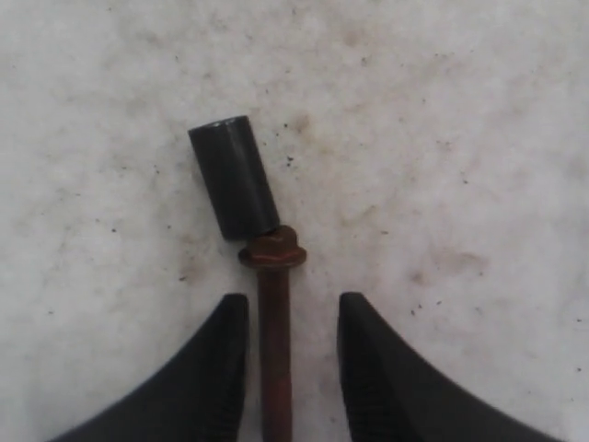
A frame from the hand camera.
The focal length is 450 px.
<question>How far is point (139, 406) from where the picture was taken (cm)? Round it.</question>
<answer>7 cm</answer>
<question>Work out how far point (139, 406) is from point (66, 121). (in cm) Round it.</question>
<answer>9 cm</answer>
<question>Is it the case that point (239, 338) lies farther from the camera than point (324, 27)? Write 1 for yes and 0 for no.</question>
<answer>0</answer>
